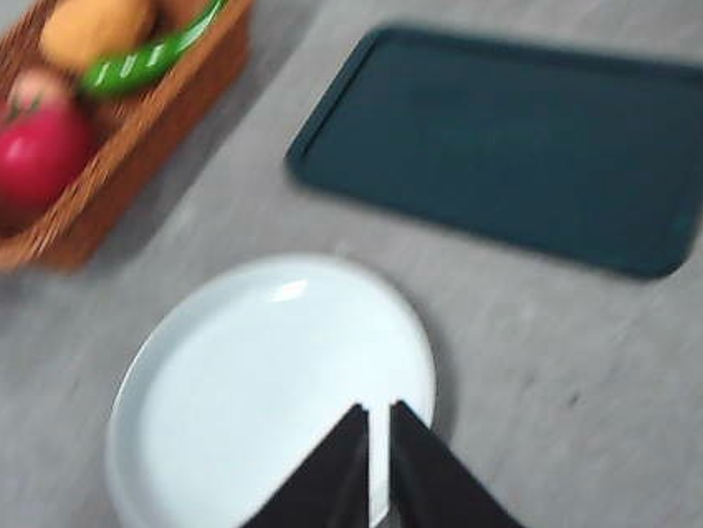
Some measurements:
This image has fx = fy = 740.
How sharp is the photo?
Rather blurry
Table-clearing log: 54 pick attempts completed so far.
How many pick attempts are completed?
54 pick attempts have been completed so far.
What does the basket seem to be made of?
The basket seems to be made of woven wicker or a similar material.
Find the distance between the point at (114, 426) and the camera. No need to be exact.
17 in
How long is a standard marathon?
A standard marathon is about 42.2 kilometres long.
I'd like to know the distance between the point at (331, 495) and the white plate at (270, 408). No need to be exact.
13 in
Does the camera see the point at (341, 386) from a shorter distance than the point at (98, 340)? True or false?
True
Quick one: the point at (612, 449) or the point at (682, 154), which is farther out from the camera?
The point at (682, 154)
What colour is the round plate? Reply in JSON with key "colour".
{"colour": "white"}
